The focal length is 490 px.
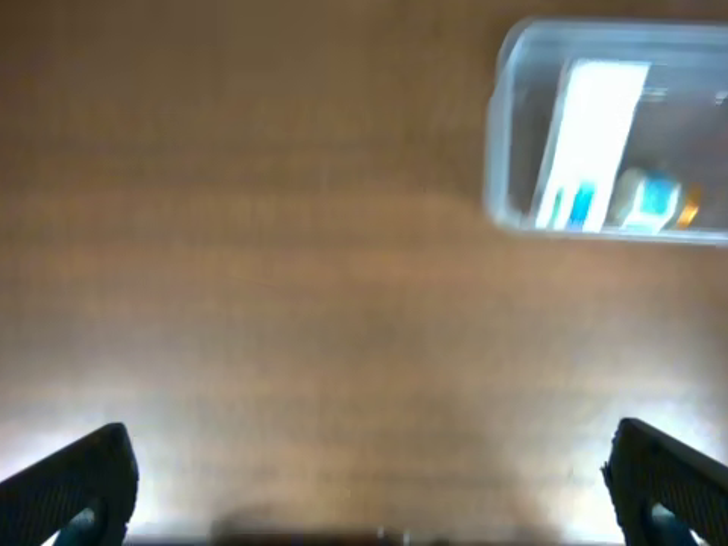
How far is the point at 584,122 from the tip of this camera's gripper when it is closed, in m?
0.325

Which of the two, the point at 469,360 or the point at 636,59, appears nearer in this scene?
the point at 636,59

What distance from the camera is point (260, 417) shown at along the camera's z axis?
42.8 cm

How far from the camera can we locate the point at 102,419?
0.434 m

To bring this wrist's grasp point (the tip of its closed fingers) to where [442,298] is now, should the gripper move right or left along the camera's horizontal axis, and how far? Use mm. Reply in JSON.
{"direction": "right", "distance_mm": 65}

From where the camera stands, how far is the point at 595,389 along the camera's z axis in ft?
1.354

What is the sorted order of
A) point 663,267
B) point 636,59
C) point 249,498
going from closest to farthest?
point 636,59 → point 663,267 → point 249,498

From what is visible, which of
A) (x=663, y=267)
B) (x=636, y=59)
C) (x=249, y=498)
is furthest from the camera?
(x=249, y=498)

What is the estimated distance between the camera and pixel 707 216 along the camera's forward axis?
1.314 ft

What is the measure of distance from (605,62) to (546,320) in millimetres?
202

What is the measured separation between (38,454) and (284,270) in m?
0.274

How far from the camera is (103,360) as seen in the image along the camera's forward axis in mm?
432

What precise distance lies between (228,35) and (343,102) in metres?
0.112

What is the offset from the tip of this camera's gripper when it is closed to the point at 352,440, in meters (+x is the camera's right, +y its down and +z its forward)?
(-0.011, 0.111, 0.330)

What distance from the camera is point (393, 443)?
0.423 metres

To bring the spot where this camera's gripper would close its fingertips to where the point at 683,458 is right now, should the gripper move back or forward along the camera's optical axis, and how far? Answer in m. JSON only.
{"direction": "back", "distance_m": 0.021}

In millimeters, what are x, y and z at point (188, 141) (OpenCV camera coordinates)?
(-148, -111, 420)

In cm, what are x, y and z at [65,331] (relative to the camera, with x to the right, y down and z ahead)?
(-25.9, 5.1, 43.2)

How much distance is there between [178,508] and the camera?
43.5cm

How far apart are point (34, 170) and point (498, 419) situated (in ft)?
1.483

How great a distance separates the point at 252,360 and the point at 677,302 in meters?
0.364

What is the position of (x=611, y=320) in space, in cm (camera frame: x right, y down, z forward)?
(21.0, 4.0, 40.9)

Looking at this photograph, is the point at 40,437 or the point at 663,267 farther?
the point at 40,437

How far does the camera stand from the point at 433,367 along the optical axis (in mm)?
419

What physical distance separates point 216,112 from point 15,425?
0.326 meters

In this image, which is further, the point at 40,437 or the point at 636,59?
the point at 40,437

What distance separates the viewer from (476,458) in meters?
0.420
